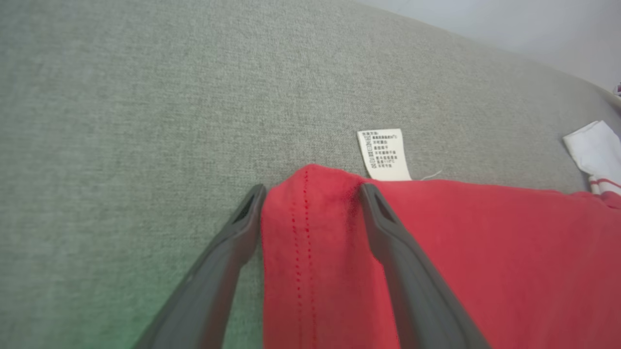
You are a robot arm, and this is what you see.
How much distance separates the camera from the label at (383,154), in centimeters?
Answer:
Around 13.1 centimeters.
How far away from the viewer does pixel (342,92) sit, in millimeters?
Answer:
It's about 141 millimeters away.
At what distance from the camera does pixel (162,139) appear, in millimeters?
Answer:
Maybe 96 millimeters.
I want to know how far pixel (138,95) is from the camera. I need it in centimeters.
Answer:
10.0 centimeters from the camera.
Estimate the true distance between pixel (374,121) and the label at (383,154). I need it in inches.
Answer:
Around 0.9 inches, point to point.
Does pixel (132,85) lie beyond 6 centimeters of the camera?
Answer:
Yes
